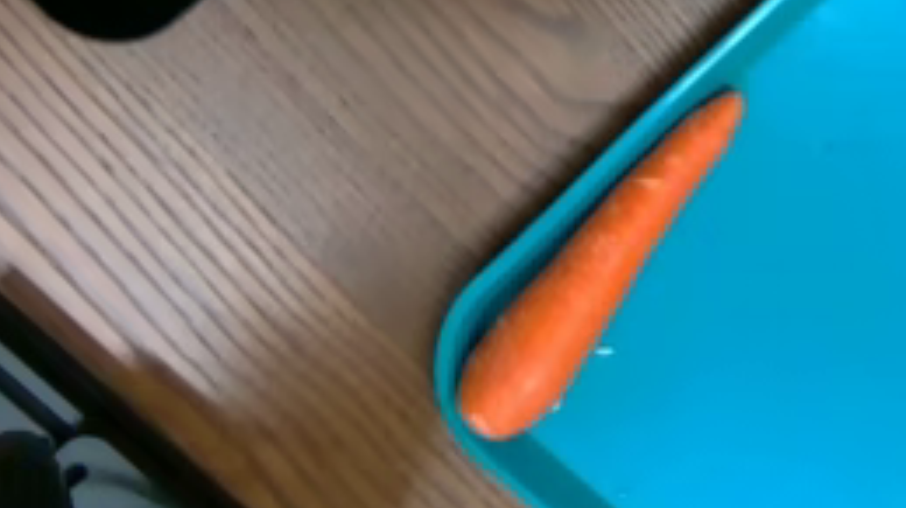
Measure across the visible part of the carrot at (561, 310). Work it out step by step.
Real size ≈ 13.1 cm
Endpoints: (476, 431), (714, 98)
Apparent size = sqrt((714 - 476)^2 + (431 - 98)^2) = 409 px
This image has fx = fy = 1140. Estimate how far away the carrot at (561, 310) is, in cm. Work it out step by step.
Depth = focal length * real size / apparent size = 1140 * 13.1 / 409 = 36.5 cm
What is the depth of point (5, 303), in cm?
36.9
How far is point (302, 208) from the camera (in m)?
0.368
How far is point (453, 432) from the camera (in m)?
0.384
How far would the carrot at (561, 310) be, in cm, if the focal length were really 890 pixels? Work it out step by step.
Depth = focal length * real size / apparent size = 890 * 13.1 / 409 = 28.5 cm
